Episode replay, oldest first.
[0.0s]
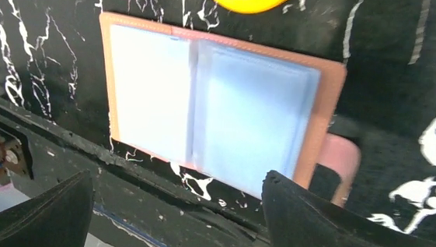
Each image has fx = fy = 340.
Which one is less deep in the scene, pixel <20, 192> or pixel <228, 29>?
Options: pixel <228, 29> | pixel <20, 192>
pixel <228, 29>

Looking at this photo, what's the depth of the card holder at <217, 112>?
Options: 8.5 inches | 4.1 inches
8.5 inches

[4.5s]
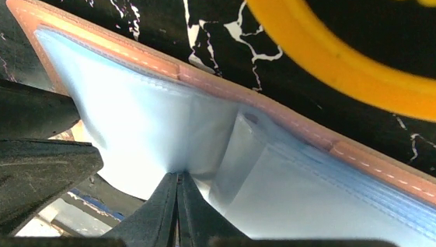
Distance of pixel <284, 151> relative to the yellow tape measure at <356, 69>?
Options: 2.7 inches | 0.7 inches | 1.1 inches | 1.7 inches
1.7 inches

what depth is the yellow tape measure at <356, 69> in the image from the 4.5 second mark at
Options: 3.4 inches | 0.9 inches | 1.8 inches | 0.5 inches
1.8 inches

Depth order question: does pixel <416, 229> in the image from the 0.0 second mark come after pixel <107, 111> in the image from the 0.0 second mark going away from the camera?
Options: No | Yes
No

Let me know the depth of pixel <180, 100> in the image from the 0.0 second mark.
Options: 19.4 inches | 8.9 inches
8.9 inches

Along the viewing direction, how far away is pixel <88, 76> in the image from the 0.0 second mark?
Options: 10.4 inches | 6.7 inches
10.4 inches

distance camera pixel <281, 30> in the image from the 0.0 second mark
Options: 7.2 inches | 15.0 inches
7.2 inches

